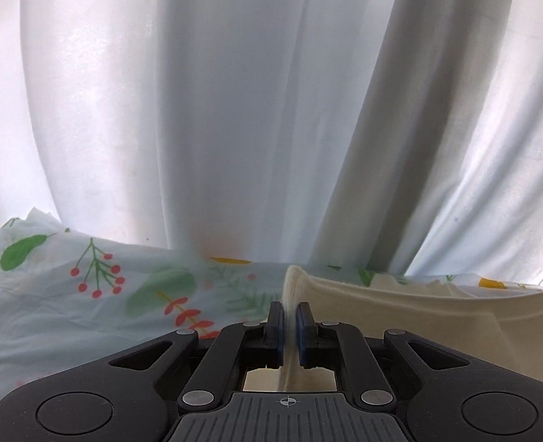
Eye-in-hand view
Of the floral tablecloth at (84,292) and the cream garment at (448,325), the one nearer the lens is the cream garment.
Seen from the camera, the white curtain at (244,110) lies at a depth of 274 millimeters.
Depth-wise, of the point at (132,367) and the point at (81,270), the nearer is the point at (132,367).
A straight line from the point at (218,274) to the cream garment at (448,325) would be 238 millimeters long.
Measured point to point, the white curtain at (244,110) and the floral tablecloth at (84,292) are 256 millimeters apart.
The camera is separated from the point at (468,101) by 256 millimeters.
